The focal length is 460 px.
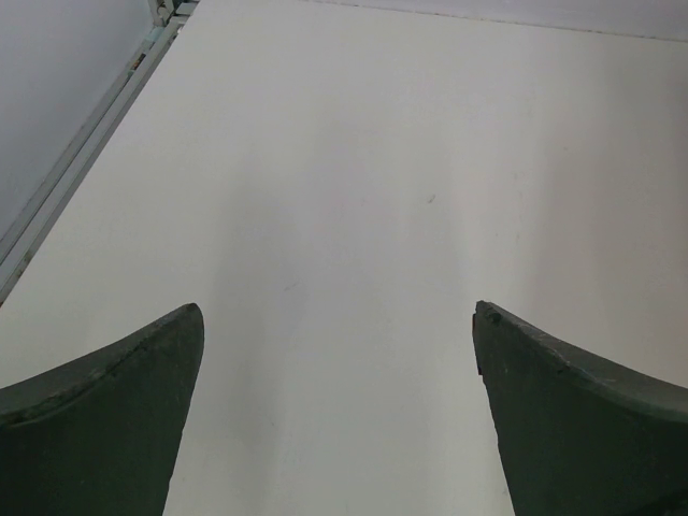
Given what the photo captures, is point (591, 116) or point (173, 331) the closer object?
point (173, 331)

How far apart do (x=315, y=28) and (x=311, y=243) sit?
0.814ft

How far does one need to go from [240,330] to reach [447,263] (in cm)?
13.4

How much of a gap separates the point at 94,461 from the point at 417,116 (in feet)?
1.118

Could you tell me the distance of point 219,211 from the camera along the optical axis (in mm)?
312

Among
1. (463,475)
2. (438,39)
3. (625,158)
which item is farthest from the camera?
(438,39)

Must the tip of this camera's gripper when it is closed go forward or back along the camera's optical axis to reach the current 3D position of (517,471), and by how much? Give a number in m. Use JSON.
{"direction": "back", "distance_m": 0.035}

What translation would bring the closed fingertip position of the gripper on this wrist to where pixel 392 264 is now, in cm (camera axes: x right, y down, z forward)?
(3.3, -1.4, 14.3)

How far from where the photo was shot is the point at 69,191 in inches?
13.36

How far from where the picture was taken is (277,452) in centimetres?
22.9

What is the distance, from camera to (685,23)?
1.402 ft

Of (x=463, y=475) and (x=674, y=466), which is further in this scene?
(x=463, y=475)

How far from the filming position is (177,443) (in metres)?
0.124

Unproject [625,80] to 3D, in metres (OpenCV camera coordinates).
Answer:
(0.246, -0.156, 0.403)

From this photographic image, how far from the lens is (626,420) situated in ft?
0.237

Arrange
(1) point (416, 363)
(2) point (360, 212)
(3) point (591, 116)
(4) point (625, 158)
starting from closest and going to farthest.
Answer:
1. (1) point (416, 363)
2. (2) point (360, 212)
3. (4) point (625, 158)
4. (3) point (591, 116)

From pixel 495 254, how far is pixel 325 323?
119mm

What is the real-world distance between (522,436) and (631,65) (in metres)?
0.433

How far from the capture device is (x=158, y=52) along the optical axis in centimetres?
43.1

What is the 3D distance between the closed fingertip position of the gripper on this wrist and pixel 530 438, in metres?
0.067

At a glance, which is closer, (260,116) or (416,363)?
(416,363)

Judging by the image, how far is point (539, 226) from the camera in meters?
0.311

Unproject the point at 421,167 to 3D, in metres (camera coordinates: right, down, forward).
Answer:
(0.057, -0.067, 0.339)

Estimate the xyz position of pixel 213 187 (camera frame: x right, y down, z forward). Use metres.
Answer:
(-0.092, -0.049, 0.324)

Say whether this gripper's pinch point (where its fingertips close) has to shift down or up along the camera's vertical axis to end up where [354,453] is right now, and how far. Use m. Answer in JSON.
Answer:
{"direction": "down", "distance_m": 0.079}

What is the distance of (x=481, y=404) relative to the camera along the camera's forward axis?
244 mm

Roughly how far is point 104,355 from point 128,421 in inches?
0.59
